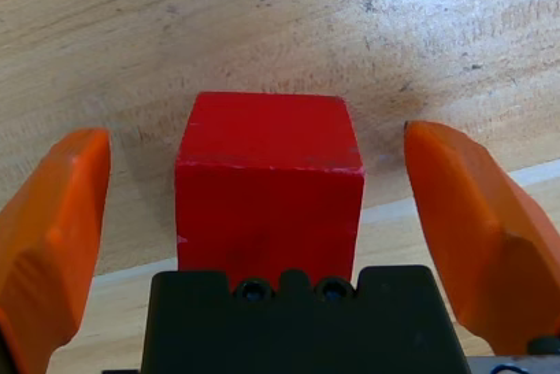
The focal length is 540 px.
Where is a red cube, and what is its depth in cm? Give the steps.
Position in the image: (270, 165)
Edge pixels: (175, 190), (362, 190)
Size in the image = 362 − 175 = 187 px
True size ≈ 3.8 cm
Distance = focal length × true size ÷ size in the image = 540 × 3.8 ÷ 187 = 11.0 cm
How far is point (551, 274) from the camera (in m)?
0.086
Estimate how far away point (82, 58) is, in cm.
15.0
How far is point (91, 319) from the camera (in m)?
0.190
